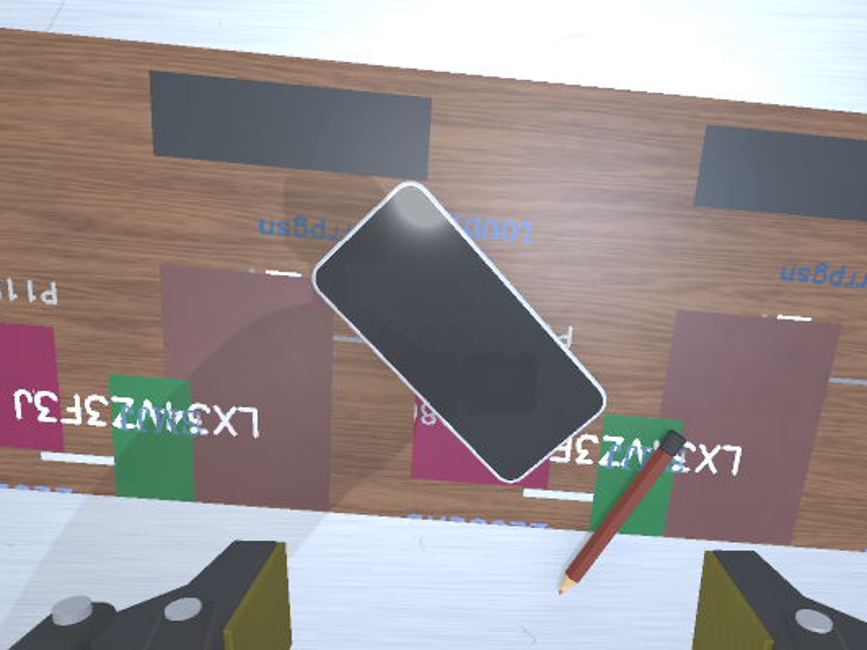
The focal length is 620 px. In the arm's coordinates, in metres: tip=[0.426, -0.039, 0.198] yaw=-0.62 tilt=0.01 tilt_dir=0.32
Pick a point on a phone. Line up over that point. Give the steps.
Phone: at (458, 333)
Going straight down, the gripper lands at: (484, 360)
Gap right in the picture ≈ -0.013 m
Gap up in the picture ≈ 0.013 m
Picture right, in the arm's axes = (cos(yaw), sin(yaw)) = (cos(-0.62), sin(-0.62)) = (0.814, -0.581)
Picture up, in the arm's axes = (-sin(yaw), cos(yaw)) = (0.581, 0.814)
Move = gap right * picture right + gap up * picture up = -0.013 * (0.814, -0.581) + 0.013 * (0.581, 0.814) = (-0.003, 0.018) m
Goal = tip + move = (0.426, -0.039) + (-0.003, 0.018) = (0.423, -0.021) m
Distance to move = sqrt((-0.003)^2 + 0.018^2) = 0.018 m
Lined up before the move (within 0.02 m)? 0.018 < 0.02, so yes
